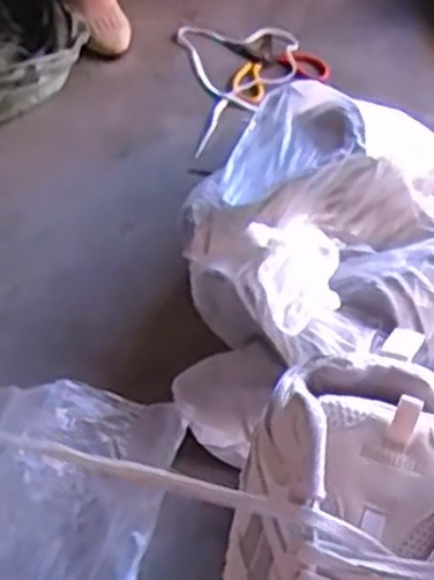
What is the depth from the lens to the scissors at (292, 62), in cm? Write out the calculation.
Edge pixels: (242, 47), (326, 81)
Physical span parallel to the image plane ~ 15.3 cm
Span in the image = sqrt((326 - 242)**2 + (81 - 47)**2) = 91 px
Focal length ~ 850 px
Depth = focal length * physical span / span in the image = 850 * 15.3 / 91 = 142.9 cm
